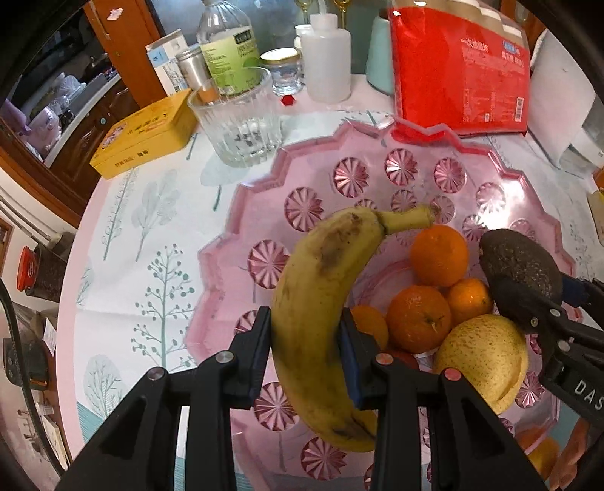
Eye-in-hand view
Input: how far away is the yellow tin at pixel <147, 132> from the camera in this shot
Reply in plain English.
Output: The z-distance from the camera to the yellow tin at pixel <147, 132> is 0.224 metres.
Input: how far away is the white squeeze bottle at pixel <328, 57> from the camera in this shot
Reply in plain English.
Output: The z-distance from the camera to the white squeeze bottle at pixel <328, 57> is 0.201 metres.
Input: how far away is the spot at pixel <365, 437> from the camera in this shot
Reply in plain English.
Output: The z-distance from the camera to the spot at pixel <365, 437> is 0.090 metres.
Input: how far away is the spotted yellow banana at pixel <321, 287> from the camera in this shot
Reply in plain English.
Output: The z-distance from the camera to the spotted yellow banana at pixel <321, 287> is 0.103 metres.
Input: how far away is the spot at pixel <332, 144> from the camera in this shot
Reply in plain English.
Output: The z-distance from the camera to the spot at pixel <332, 144> is 0.147 metres.
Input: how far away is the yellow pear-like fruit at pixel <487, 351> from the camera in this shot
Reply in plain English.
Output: The z-distance from the camera to the yellow pear-like fruit at pixel <487, 351> is 0.079 metres.
